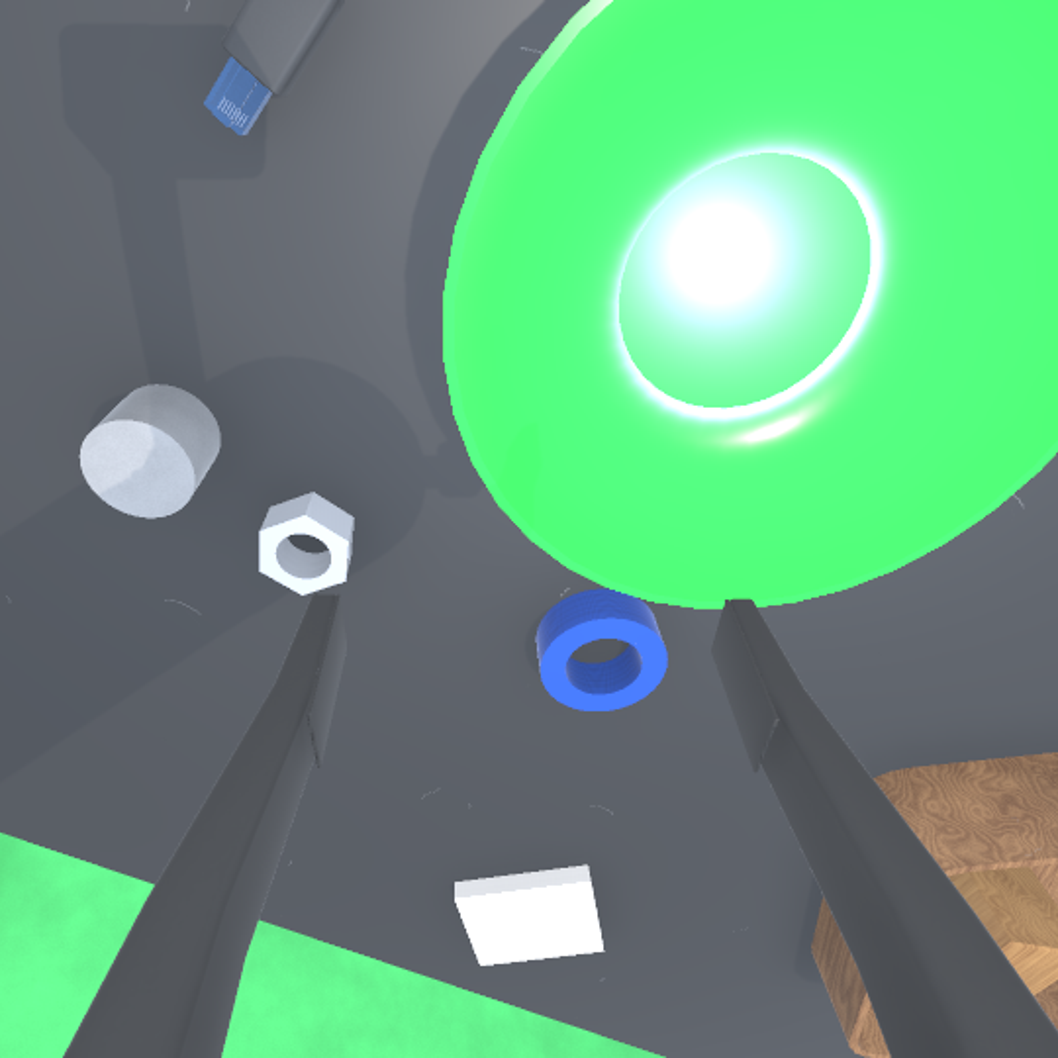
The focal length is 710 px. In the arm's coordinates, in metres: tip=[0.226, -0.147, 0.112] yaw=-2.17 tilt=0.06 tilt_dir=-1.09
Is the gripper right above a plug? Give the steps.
Plug: pixel (267, 55)
Spot straight below the gripper: (502, 406)
Error right in the image ≈ -0.063 m
Error up in the image ≈ 0.090 m
Image right, in the arm's axes = (cos(yaw), sin(yaw)) = (cos(-2.17), sin(-2.17)) = (-0.564, -0.826)
Image up, in the arm's axes = (-sin(yaw), cos(yaw)) = (0.826, -0.564)
Move = error right × image right + error up × image up = -0.063 × (-0.564, -0.826) + 0.090 × (0.826, -0.564) = (0.110, 0.001) m
Goal = tip + move = (0.226, -0.147) + (0.110, 0.001) = (0.336, -0.146) m
Distance to move = √(0.110² + 0.001²) = 0.110 m
Lined up (within 0.02 m)? 0.110 ≥ 0.02, so no
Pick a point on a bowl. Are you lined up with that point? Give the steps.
Bowl: pixel (806, 277)
Spot straight below the gripper: (502, 406)
Error right in the image ≈ 0.096 m
Error up in the image ≈ 0.033 m
Image right, in the arm's axes = (cos(yaw), sin(yaw)) = (cos(-2.17), sin(-2.17)) = (-0.564, -0.826)
Image up, in the arm's axes = (-sin(yaw), cos(yaw)) = (0.826, -0.564)
Move = error right × image right + error up × image up = 0.096 × (-0.564, -0.826) + 0.033 × (0.826, -0.564) = (-0.027, -0.098) m
Goal = tip + move = (0.226, -0.147) + (-0.027, -0.098) = (0.199, -0.245) m
Distance to move = √((-0.027)² + (-0.098)²) = 0.102 m
Lined up (within 0.02 m)? 0.102 ≥ 0.02, so no
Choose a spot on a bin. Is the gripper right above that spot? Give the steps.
Bin: pixel (1041, 829)
Spot straight below the gripper: (502, 406)
Error right in the image ≈ 0.255 m
Error up in the image ≈ -0.206 m
Image right, in the arm's axes = (cos(yaw), sin(yaw)) = (cos(-2.17), sin(-2.17)) = (-0.564, -0.826)
Image up, in the arm's axes = (-sin(yaw), cos(yaw)) = (0.826, -0.564)
Move = error right × image right + error up × image up = 0.255 × (-0.564, -0.826) + (-0.206) × (0.826, -0.564) = (-0.314, -0.094) m
Goal = tip + move = (0.226, -0.147) + (-0.314, -0.094) = (-0.088, -0.241) m
Distance to move = √((-0.314)² + (-0.094)²) = 0.328 m
Lined up (within 0.02 m)? 0.328 ≥ 0.02, so no
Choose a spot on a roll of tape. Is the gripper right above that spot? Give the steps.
Roll of tape: pixel (610, 674)
Spot straight below the gripper: (502, 406)
Error right in the image ≈ 0.051 m
Error up in the image ≈ -0.136 m
Image right, in the arm's axes = (cos(yaw), sin(yaw)) = (cos(-2.17), sin(-2.17)) = (-0.564, -0.826)
Image up, in the arm's axes = (-sin(yaw), cos(yaw)) = (0.826, -0.564)
Move = error right × image right + error up × image up = 0.051 × (-0.564, -0.826) + (-0.136) × (0.826, -0.564) = (-0.141, 0.035) m
Goal = tip + move = (0.226, -0.147) + (-0.141, 0.035) = (0.085, -0.112) m
Distance to move = √((-0.141)² + 0.035²) = 0.145 m
Lined up (within 0.02 m)? 0.145 ≥ 0.02, so no
